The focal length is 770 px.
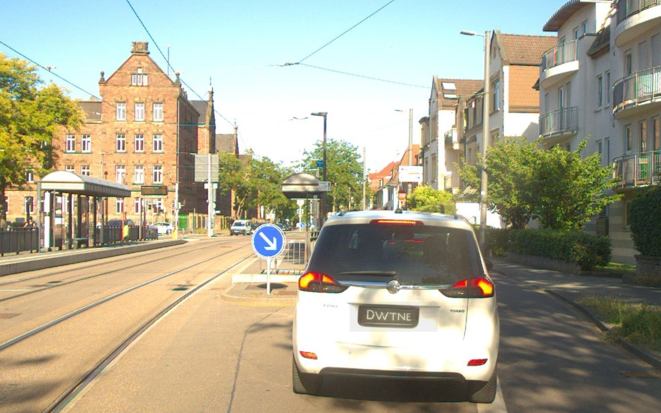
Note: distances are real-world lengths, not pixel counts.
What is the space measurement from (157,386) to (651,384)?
491 cm

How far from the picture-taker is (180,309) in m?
13.6

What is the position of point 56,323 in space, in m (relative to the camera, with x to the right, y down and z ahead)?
(-4.16, 1.70, 11.85)

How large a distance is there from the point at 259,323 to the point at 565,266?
15.3m

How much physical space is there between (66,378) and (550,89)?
115ft

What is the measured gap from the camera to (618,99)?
28649mm

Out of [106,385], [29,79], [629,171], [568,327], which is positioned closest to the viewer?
[106,385]

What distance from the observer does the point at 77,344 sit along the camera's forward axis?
9.79 m

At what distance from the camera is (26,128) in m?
56.2

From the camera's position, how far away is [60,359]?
8.76 meters

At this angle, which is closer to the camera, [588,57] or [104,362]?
[104,362]

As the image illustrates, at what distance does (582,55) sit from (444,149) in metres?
32.1

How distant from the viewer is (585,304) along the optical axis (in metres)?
14.5

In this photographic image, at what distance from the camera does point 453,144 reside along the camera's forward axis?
209 ft

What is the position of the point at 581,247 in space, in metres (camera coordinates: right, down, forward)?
(7.64, 1.19, 23.23)

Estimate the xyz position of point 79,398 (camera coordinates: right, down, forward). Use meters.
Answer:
(-2.22, 1.61, 6.88)

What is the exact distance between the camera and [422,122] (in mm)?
75734

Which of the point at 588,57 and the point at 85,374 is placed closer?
the point at 85,374

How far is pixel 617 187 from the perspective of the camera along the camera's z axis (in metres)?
28.9

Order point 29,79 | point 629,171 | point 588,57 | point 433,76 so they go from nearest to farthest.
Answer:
1. point 629,171
2. point 588,57
3. point 29,79
4. point 433,76

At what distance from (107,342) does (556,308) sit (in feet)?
28.3

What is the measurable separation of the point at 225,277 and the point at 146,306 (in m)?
7.37

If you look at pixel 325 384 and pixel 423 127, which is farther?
pixel 423 127
